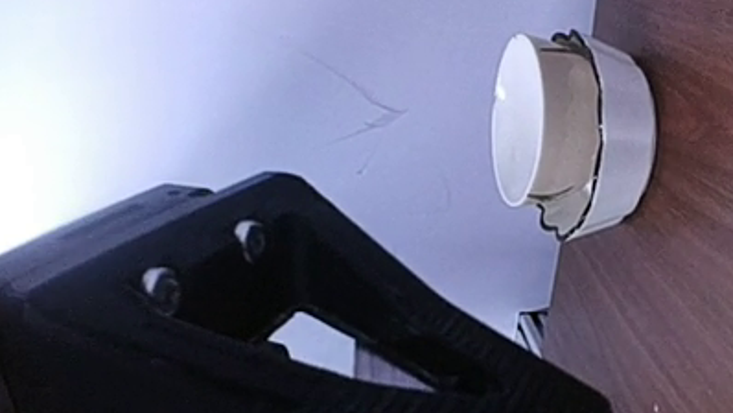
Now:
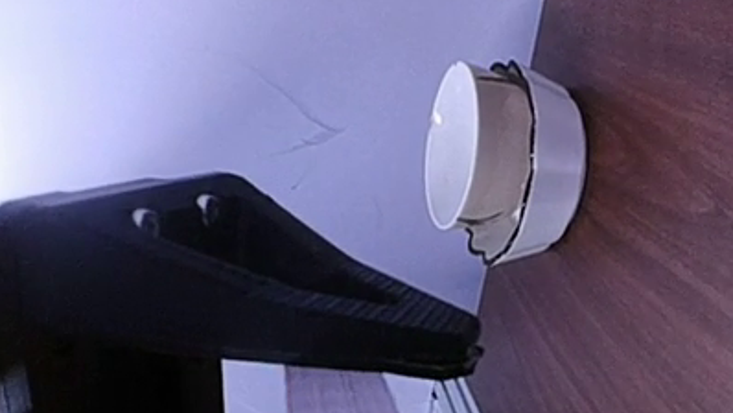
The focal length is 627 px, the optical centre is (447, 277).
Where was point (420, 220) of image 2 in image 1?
[491, 197]
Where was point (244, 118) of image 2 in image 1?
[304, 106]
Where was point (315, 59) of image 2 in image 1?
[372, 41]
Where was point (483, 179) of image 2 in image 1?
[551, 154]
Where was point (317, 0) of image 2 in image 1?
out of view
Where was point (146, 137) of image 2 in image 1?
[206, 131]
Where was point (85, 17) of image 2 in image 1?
[134, 17]
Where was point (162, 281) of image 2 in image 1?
moved
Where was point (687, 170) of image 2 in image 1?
out of view
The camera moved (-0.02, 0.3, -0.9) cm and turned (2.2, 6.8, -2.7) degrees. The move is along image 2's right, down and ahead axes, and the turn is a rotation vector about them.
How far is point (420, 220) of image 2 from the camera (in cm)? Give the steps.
Same point in image 1: (491, 197)
Lens distortion: small
With the camera's turn undone = (491, 197) rotated by (-2.2, -6.8, 2.7) degrees = (420, 222)
Parallax in y = 222 − 220 = 2 px, too small to triangulate
Depth ≈ 58.4 cm
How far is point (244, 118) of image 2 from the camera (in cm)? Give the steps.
Same point in image 1: (304, 106)
Lens distortion: too large to triangulate
Depth ≈ 50.6 cm
